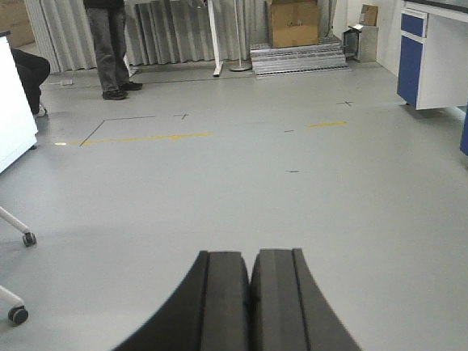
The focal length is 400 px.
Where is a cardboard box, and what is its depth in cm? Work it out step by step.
Location: (293, 20)
Edge pixels: (268, 23), (318, 23)
Size in the image = 318 − 268 = 50 px
Actual size ≈ 51.4 cm
Depth = focal length × actual size / size in the image = 400 × 51.4 / 50 = 411.2 cm
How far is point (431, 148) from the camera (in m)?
2.284
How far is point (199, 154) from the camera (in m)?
2.460
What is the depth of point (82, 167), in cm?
240.3
